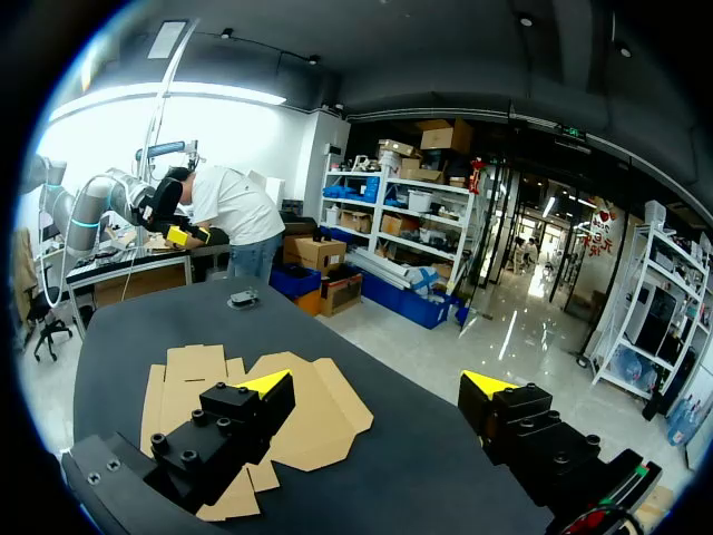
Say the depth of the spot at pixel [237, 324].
around 0.52 m
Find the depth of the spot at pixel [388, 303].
around 2.53 m
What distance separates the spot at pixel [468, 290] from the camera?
around 3.21 m
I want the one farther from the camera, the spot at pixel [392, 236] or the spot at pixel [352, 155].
the spot at pixel [352, 155]
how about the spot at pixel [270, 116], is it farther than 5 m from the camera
no
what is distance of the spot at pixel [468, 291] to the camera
around 3.17 m
